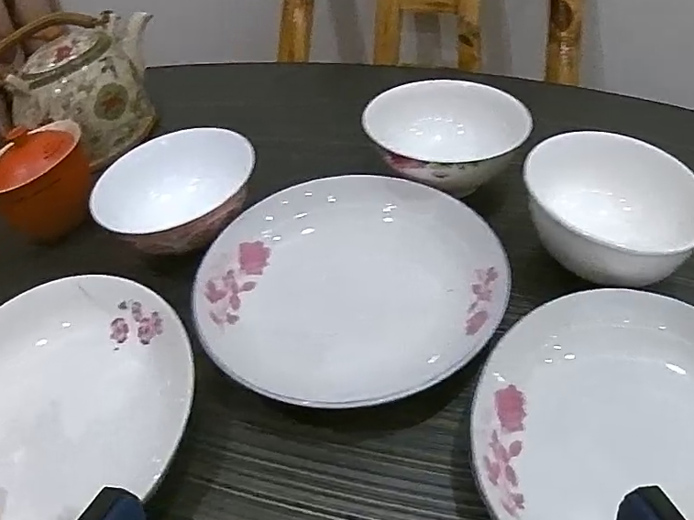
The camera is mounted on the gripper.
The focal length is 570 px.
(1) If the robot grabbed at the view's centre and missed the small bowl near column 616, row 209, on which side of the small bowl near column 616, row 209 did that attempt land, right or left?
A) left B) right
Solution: A
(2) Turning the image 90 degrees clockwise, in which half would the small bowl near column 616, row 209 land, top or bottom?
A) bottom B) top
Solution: A
